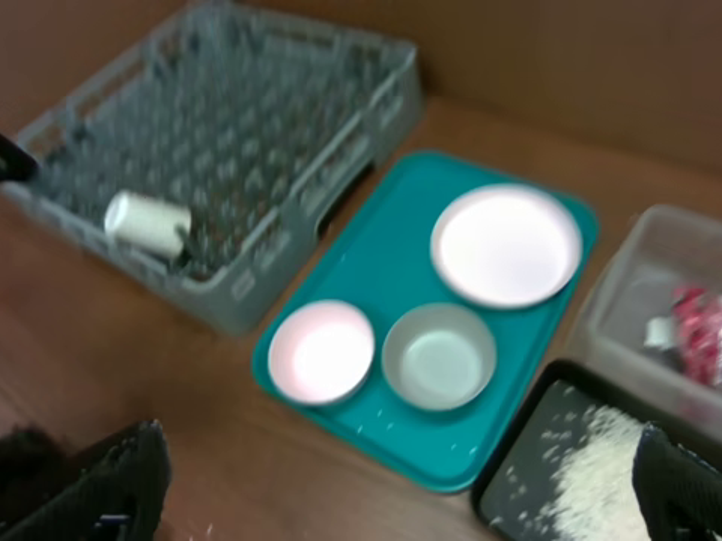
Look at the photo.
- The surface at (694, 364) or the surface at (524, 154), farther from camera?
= surface at (524, 154)
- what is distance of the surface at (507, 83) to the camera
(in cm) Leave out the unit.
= 72.1
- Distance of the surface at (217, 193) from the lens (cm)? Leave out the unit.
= 75.8
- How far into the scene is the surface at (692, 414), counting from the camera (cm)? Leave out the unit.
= 42.8
